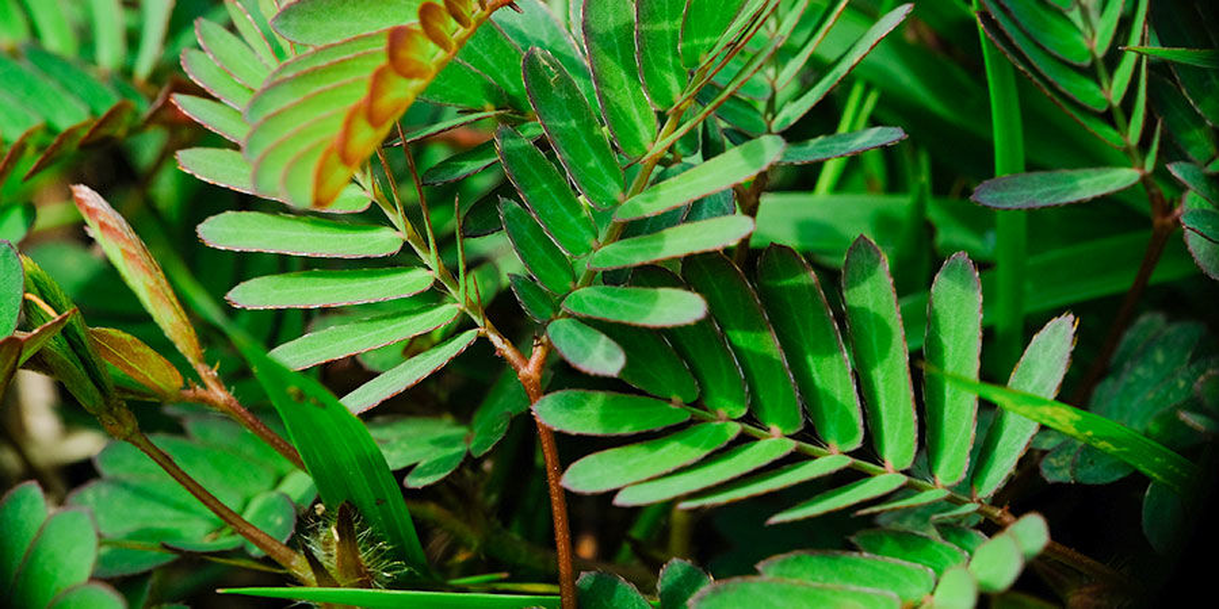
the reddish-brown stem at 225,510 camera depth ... 76 mm.
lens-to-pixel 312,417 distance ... 72 mm.
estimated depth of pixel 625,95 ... 72 mm.
